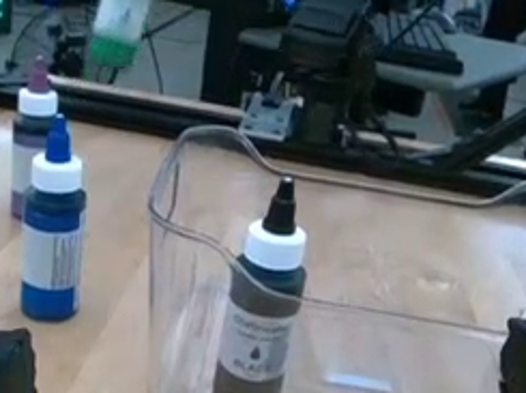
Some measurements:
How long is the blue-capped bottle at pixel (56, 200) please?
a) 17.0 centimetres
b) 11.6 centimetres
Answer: b) 11.6 centimetres
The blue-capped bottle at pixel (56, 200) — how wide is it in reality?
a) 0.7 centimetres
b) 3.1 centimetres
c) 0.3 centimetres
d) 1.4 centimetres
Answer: b) 3.1 centimetres
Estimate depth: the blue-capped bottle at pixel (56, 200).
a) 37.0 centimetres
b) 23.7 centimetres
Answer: a) 37.0 centimetres
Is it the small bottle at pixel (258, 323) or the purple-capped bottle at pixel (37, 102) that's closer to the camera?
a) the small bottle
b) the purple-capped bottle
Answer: a) the small bottle
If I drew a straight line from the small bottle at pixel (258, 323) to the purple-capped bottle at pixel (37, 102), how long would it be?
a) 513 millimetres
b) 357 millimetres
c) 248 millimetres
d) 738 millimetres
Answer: c) 248 millimetres
